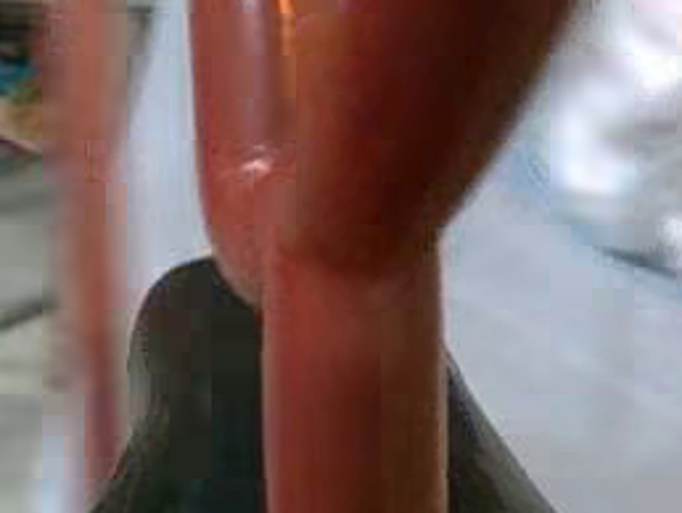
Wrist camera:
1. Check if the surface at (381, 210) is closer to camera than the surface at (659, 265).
Yes.
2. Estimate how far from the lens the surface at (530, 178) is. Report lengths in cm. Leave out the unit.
36.5
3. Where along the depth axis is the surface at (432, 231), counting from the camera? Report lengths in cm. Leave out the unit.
5.9
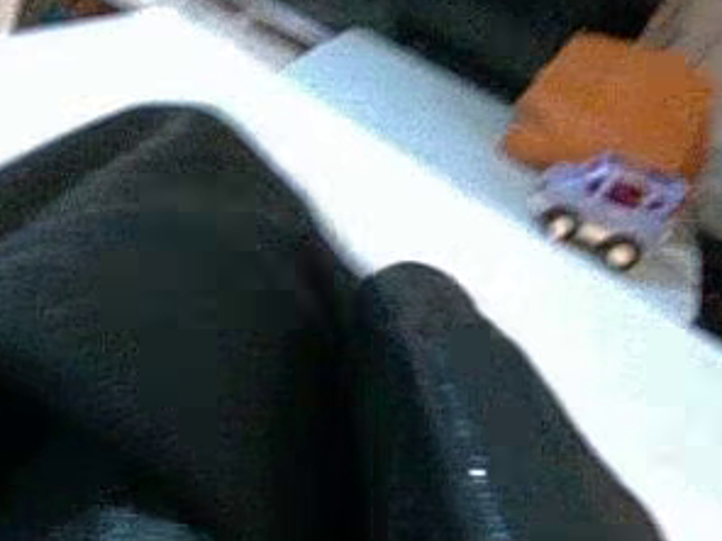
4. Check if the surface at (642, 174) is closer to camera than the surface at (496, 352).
No.
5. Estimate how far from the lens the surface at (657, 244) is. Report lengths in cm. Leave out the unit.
138.1
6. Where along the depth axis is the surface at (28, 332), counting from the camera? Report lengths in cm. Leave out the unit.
6.3
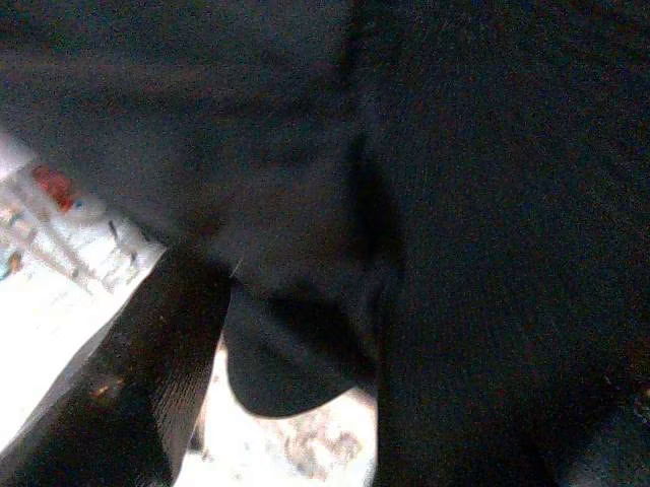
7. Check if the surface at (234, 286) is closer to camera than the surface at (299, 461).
Yes.
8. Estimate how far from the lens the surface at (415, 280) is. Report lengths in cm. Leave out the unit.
7.1
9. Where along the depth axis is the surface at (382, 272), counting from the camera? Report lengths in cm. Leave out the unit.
7.8
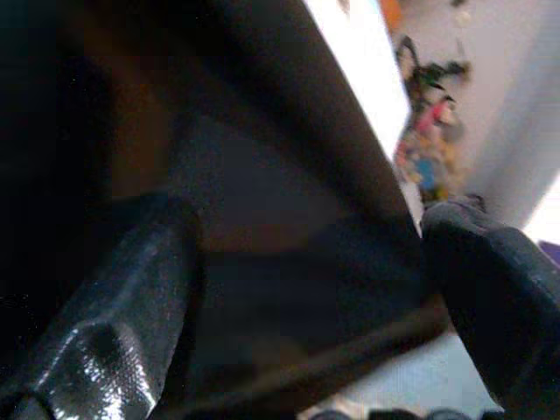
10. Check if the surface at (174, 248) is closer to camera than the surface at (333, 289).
Yes.
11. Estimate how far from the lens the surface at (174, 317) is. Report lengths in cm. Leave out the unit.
7.5
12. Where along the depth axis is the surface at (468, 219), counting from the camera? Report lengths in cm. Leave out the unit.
8.3
